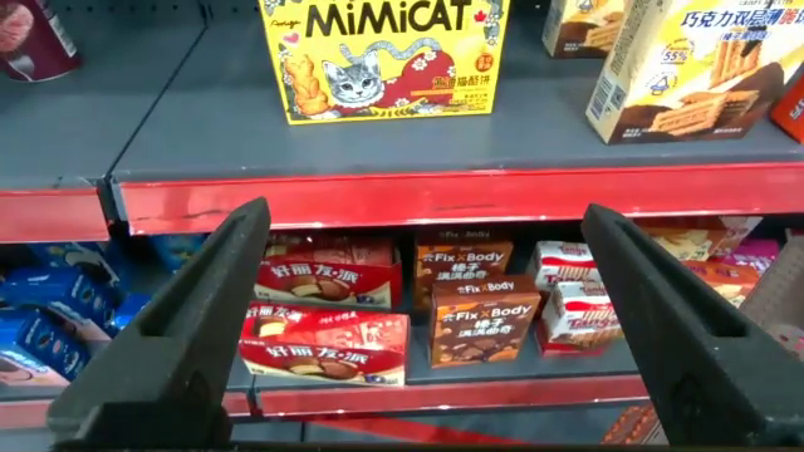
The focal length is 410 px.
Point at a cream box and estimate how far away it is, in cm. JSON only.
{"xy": [685, 69], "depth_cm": 30.2}
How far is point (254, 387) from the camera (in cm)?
60.2
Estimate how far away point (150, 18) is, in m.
0.491
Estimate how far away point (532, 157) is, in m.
0.341
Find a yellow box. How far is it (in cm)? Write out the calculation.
Pixel: (382, 57)
Edges: (271, 62), (500, 62)
Size in the image = 500 - 271 = 229 px
Physical size ~ 18.6 cm
Depth = focal length * physical size / size in the image = 410 * 18.6 / 229 = 33.3 cm
